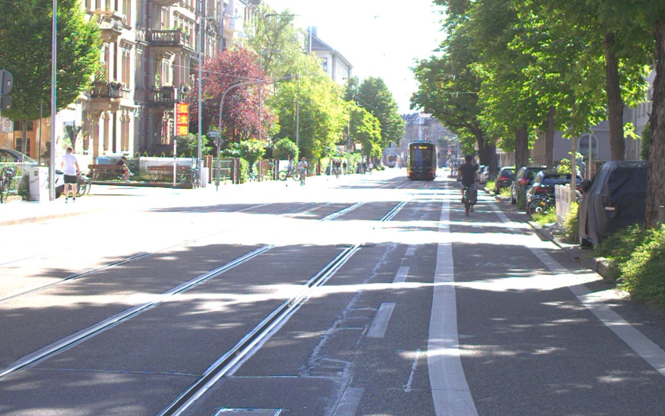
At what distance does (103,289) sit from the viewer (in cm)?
1657

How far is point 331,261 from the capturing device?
2143cm

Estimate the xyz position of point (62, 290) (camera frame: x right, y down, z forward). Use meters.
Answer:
(-2.87, 0.87, 16.27)

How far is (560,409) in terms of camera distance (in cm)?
926

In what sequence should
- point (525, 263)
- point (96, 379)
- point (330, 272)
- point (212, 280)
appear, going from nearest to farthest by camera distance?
point (96, 379)
point (212, 280)
point (330, 272)
point (525, 263)

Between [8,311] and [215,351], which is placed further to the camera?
[8,311]

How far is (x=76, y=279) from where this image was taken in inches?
692

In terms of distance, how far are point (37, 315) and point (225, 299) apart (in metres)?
2.38

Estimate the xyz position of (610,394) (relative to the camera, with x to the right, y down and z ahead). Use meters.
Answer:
(1.81, 1.21, 10.04)

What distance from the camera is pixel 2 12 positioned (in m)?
56.7

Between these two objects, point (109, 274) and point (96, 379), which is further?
point (109, 274)

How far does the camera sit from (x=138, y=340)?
12197 millimetres

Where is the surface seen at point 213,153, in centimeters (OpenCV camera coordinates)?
(-604, -275, 7786)

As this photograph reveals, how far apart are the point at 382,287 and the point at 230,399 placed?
26.1 ft

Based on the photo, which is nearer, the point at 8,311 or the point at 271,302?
the point at 8,311

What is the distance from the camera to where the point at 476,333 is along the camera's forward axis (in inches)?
515

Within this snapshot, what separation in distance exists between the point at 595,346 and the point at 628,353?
1.41 feet

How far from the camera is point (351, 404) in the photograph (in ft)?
30.6

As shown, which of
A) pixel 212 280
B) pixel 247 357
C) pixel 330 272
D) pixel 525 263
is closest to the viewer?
pixel 247 357

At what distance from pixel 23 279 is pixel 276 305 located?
367cm

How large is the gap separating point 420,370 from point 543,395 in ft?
3.95

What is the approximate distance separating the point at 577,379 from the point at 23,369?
3805mm

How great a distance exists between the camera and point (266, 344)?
12.2 meters
